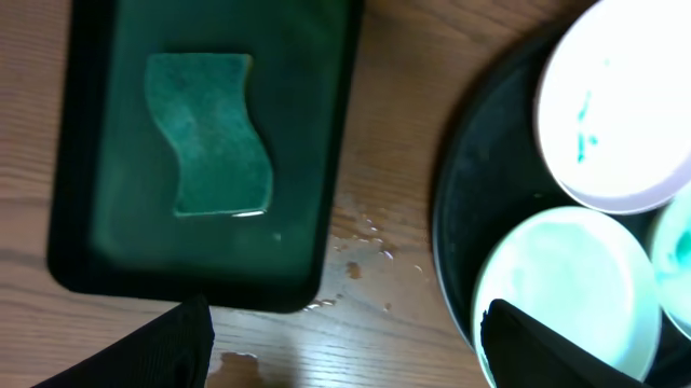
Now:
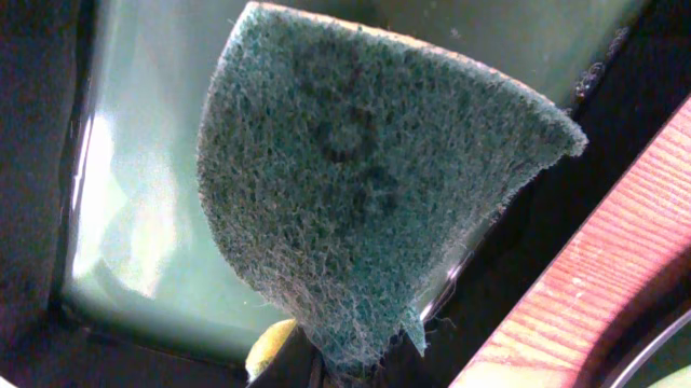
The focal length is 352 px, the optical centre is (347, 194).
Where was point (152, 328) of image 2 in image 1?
[130, 269]
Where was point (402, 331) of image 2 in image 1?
on the gripper
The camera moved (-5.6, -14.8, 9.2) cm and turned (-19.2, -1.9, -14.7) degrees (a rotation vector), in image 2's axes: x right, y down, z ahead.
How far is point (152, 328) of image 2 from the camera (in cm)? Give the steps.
Match in image 1: (130, 269)
Lens distortion: small
Without the rotation = (130, 269) rotated by (19.2, 1.9, 14.7) degrees = (147, 95)
Disparity in y = 95 − 328 = -233 px
Pixels from centre = 95 − 194 = -99 px
Depth = (focal length × move down − pixels from centre × move ahead) ÷ disparity = (352 × (-14.8) − (-99) × 9.2) ÷ (-233) = (-5209.6 − (-910.8)) ÷ (-233) = -4298.8 ÷ (-233) = 18.4 cm
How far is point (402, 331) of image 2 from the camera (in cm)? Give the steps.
Match in image 1: it moves with the camera, so can't triangulate
Depth ≈ 7.3 cm
